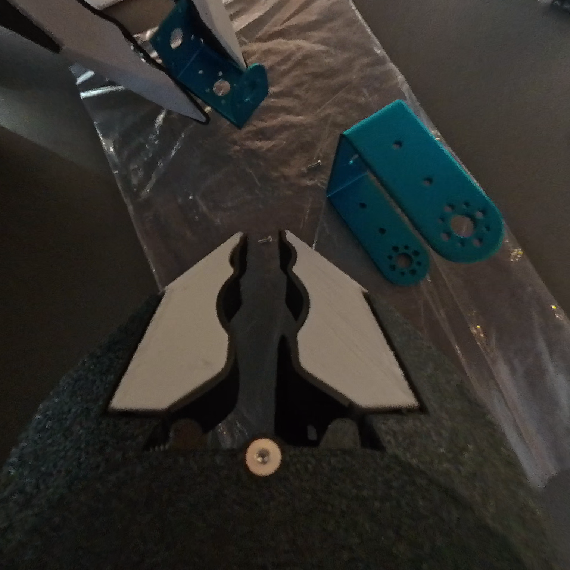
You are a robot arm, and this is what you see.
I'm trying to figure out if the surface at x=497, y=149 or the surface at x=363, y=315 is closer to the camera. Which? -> The surface at x=363, y=315
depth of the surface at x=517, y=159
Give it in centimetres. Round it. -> 16 centimetres
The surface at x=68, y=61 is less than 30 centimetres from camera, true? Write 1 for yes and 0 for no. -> 1
